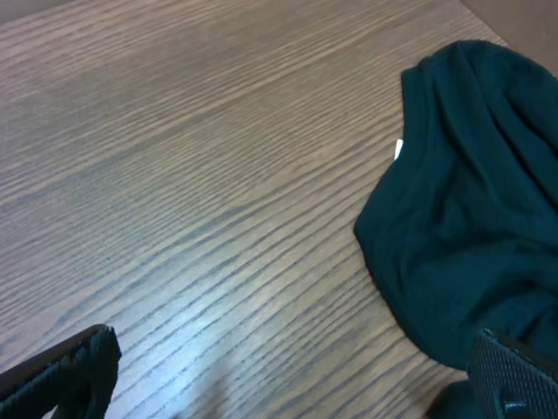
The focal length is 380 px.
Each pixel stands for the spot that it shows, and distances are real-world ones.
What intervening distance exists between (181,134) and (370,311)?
197 millimetres

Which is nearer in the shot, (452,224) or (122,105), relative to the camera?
(452,224)

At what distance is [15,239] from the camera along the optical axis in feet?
0.85

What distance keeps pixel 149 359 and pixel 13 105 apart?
226 millimetres

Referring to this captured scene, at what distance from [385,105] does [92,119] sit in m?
0.25

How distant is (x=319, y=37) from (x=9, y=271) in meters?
0.32

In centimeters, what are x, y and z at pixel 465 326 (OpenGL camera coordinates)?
(12.2, -7.6, -24.1)

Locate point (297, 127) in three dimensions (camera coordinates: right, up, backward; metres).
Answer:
(0.016, 0.069, -0.316)

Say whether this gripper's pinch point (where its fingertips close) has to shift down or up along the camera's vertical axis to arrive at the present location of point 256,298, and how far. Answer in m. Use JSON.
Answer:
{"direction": "down", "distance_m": 0.026}

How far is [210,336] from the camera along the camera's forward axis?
0.24 meters

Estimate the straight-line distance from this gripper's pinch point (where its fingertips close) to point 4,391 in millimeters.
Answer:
58

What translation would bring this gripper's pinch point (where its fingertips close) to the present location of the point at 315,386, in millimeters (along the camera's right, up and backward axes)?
(20, -77, -142)

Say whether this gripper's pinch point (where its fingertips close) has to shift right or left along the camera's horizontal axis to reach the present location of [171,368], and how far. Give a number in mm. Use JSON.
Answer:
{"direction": "left", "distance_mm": 69}

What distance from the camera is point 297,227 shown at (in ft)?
0.92

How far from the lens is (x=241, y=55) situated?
34.4cm

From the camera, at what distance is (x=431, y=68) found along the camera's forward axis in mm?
346

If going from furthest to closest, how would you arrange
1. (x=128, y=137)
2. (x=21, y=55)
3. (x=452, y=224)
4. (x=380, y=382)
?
(x=21, y=55) > (x=128, y=137) > (x=452, y=224) > (x=380, y=382)

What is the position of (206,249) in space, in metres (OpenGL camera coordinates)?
(-0.050, -0.028, -0.267)

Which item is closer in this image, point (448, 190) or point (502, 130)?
point (448, 190)

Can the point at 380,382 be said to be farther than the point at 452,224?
No

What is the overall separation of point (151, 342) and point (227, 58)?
0.800 ft

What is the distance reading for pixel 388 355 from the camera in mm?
248

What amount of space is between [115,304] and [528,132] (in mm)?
352

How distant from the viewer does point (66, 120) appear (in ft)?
0.98

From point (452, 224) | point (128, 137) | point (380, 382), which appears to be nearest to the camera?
point (380, 382)

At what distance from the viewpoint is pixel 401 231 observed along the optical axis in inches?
10.77

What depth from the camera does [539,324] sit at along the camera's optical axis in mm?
248
